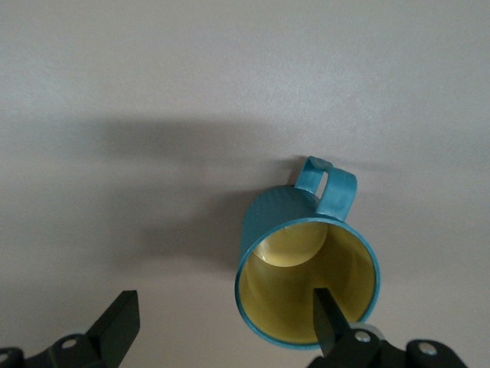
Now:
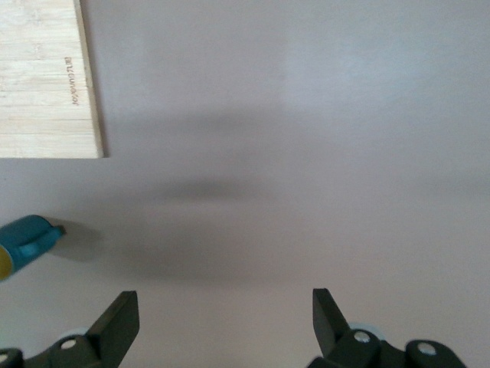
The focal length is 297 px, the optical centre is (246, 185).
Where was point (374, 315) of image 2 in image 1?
out of view
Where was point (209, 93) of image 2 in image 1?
out of view
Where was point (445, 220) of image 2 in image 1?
hidden
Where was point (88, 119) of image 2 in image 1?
out of view
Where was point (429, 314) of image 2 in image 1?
out of view
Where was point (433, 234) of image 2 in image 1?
hidden
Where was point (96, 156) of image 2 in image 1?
out of view
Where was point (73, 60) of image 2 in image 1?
out of view
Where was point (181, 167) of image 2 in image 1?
out of view
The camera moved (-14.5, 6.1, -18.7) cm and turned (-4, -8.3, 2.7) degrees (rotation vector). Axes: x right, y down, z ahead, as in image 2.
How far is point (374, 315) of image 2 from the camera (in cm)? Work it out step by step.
In image 1: out of view, so can't triangulate
Depth by eye ≈ 52.5 cm
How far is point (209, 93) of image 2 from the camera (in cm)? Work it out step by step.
In image 1: out of view, so can't triangulate
Depth by eye ≈ 44.4 cm
